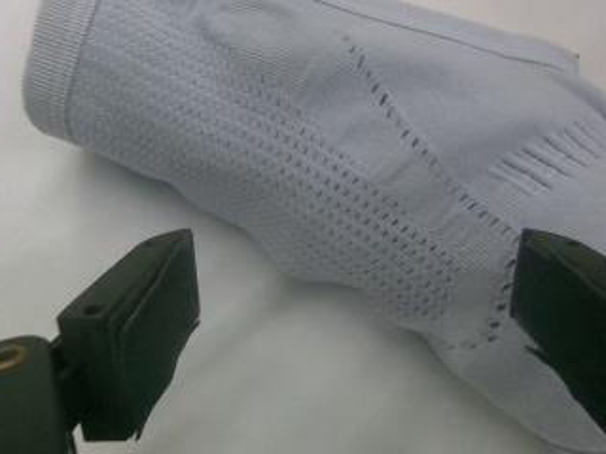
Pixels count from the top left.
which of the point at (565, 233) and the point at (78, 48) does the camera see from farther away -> The point at (78, 48).
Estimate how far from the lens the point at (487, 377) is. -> 13.0 cm.
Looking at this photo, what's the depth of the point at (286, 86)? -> 12.0 cm.
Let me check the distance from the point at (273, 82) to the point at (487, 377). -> 11.4 cm.
